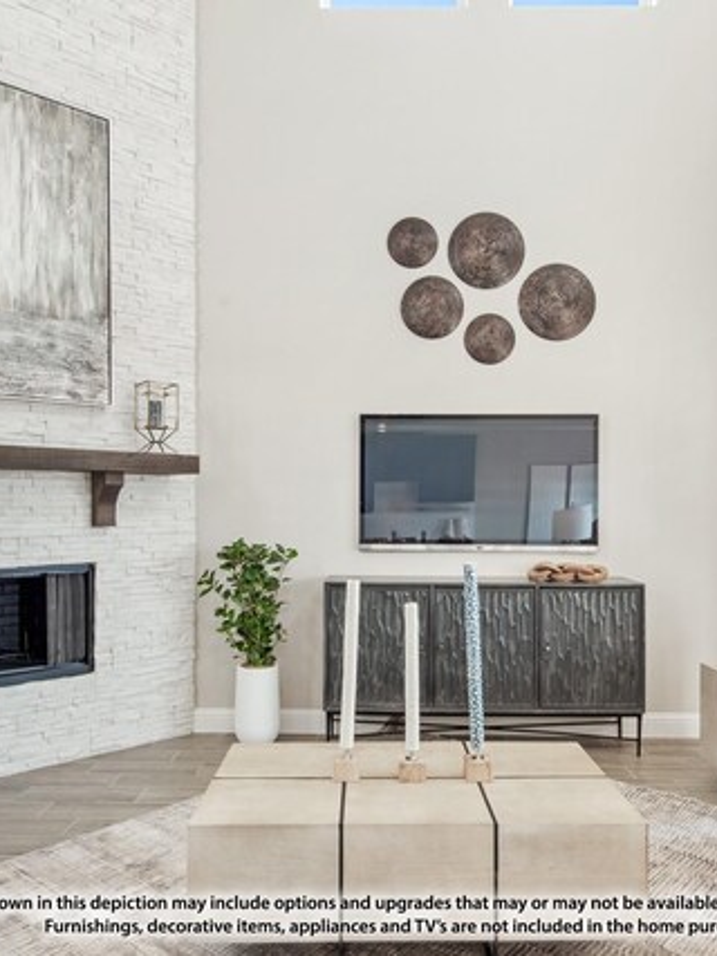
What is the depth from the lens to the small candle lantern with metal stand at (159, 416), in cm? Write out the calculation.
Opposite edges: (157, 381), (157, 450)
Physical size across the line of sight: about 36.9 cm
Apparent size = 450 - 381 = 69 px
Focal length: about 920 px
Depth = focal length * physical size / apparent size = 920 * 36.9 / 69 = 492.0 cm
